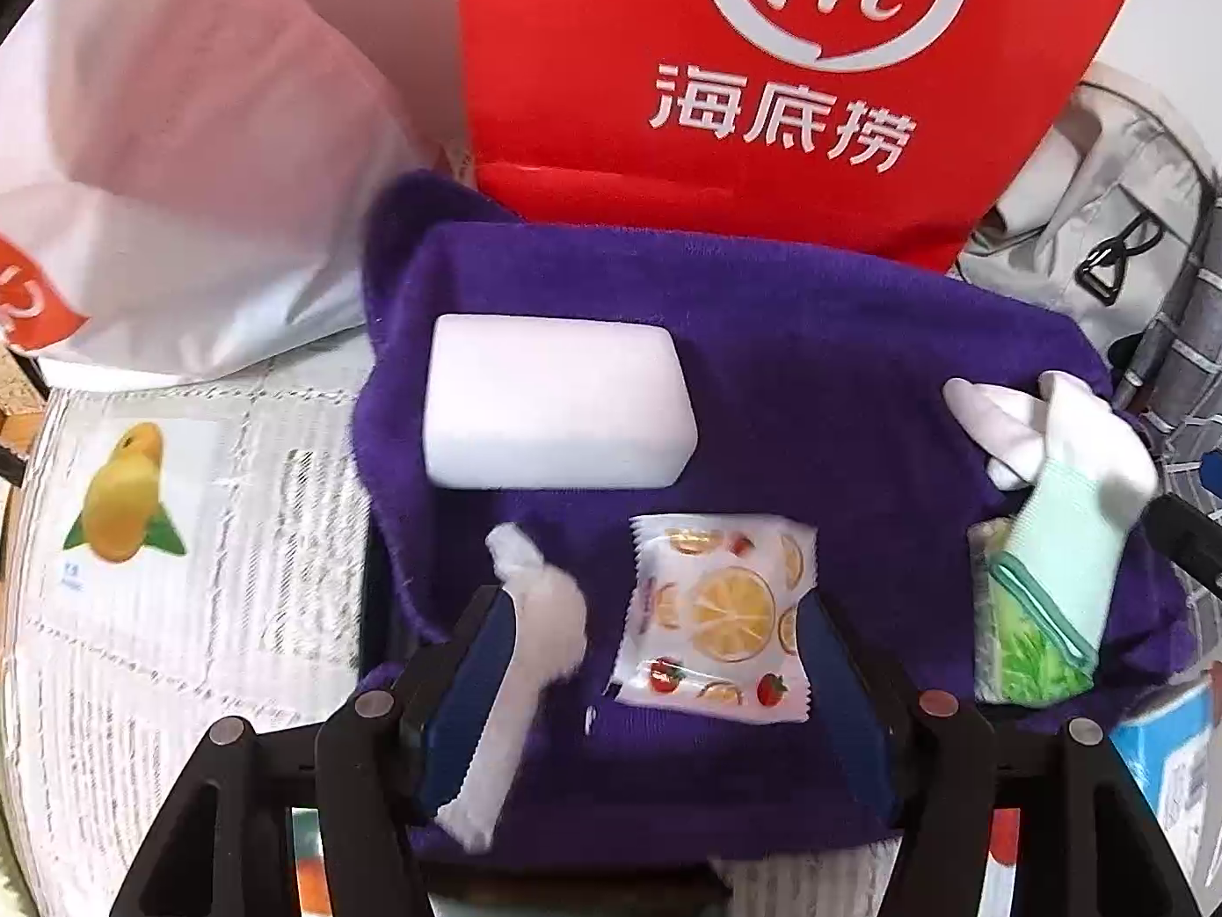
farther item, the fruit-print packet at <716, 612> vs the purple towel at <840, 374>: the purple towel
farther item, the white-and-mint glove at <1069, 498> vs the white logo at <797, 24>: the white-and-mint glove
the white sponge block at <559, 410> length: 8.1 cm
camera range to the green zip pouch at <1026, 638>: 16.5 cm
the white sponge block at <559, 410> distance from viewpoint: 15.7 cm
